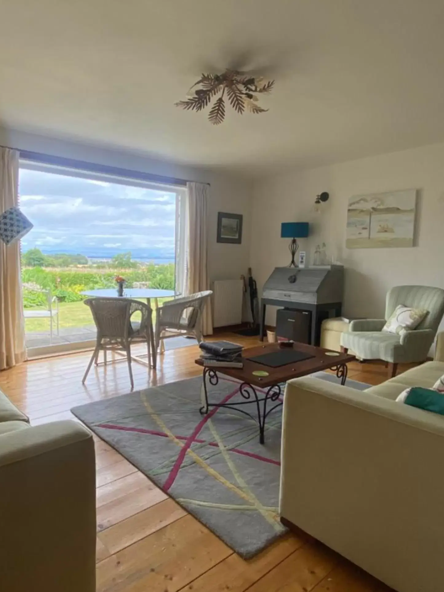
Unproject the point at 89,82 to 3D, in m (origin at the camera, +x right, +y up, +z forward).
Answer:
(-0.91, 1.45, 2.49)

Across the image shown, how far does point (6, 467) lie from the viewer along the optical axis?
2.92ft

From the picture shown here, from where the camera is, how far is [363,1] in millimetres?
1829

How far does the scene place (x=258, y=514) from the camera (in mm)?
1712

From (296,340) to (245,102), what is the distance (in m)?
2.86

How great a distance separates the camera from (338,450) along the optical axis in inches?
56.0

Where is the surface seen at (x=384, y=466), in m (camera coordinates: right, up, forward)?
(0.52, -0.56, 1.32)

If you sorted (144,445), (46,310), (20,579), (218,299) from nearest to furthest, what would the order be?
(20,579)
(144,445)
(46,310)
(218,299)

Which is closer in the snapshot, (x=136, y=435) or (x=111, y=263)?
(x=136, y=435)

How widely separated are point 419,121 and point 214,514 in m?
3.51

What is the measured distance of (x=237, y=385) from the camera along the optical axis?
3.30 meters

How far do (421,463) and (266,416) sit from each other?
1.46 meters

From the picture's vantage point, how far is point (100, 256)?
458 cm

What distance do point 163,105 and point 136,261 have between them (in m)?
2.33

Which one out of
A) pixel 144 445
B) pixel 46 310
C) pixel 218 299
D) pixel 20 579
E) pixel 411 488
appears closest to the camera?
pixel 20 579

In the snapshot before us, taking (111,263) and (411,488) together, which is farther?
(111,263)

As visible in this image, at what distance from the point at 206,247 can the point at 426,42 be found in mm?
3454

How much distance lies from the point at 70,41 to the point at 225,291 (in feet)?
13.1

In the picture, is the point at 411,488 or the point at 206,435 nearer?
the point at 411,488

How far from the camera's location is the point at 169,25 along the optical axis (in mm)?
1922

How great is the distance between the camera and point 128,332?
3.27 m

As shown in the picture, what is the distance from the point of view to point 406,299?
4.11 m

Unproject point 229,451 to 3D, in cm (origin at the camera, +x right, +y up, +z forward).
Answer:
(3, -91, 223)
